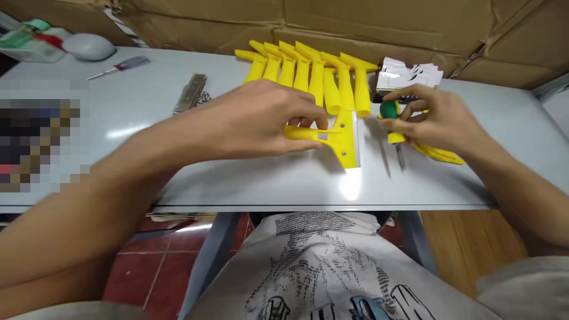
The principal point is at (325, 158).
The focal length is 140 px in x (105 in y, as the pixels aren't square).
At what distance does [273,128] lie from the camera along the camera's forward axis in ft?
0.378

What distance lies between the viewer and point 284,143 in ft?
0.443

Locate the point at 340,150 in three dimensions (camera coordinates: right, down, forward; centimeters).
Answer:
(1.9, -1.4, 18.4)

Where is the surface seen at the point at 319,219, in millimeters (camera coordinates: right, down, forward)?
(-15, 212, 374)

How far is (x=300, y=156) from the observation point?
0.738 feet

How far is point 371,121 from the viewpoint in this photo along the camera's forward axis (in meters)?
0.268

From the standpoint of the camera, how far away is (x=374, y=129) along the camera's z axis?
26.2cm

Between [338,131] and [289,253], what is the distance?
1.109ft

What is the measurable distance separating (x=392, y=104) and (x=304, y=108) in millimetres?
166

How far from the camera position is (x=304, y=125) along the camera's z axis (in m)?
0.177

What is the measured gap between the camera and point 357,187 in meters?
0.223

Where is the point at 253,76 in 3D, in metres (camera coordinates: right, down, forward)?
(-0.131, -0.199, 0.259)

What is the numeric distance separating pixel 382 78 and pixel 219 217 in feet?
1.734

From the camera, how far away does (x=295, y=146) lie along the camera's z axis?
146mm

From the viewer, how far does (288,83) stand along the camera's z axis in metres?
0.257

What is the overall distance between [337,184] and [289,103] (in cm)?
16.2

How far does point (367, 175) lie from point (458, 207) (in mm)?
169
